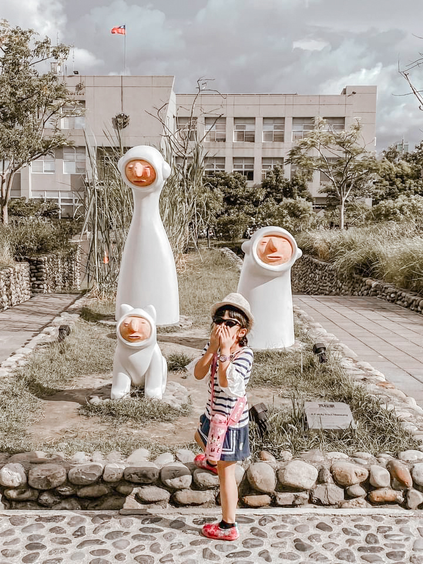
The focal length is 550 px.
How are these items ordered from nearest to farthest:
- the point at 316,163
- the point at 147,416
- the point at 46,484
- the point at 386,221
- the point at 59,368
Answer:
the point at 46,484, the point at 147,416, the point at 59,368, the point at 386,221, the point at 316,163

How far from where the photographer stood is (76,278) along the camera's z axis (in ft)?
56.1

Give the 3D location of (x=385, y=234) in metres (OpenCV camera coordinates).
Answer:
(4.19, -1.15, 13.34)

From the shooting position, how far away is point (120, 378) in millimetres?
4113

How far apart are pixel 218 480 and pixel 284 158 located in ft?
110

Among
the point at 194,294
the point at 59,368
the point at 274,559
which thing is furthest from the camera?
the point at 194,294

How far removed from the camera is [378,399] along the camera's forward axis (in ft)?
12.8

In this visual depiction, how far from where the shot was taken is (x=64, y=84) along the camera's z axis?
1783 centimetres

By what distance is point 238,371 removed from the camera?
2.59m

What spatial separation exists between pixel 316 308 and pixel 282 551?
711 centimetres

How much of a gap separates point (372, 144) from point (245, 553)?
35.1 meters

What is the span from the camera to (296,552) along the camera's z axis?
249 cm

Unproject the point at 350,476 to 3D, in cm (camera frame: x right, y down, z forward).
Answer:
(73, 102, 290)

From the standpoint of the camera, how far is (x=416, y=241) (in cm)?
1041

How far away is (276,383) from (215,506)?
1.86 m

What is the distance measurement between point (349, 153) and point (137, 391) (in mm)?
18586

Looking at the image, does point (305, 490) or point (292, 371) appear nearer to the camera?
point (305, 490)

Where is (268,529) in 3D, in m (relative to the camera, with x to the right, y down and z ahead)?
(0.28, 1.20, 2.68)

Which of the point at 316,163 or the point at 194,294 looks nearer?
the point at 194,294

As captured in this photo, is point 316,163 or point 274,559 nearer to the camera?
point 274,559

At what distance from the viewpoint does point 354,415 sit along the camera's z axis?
12.3ft

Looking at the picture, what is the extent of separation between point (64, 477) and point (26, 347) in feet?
9.52

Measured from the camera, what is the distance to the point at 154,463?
3014 mm
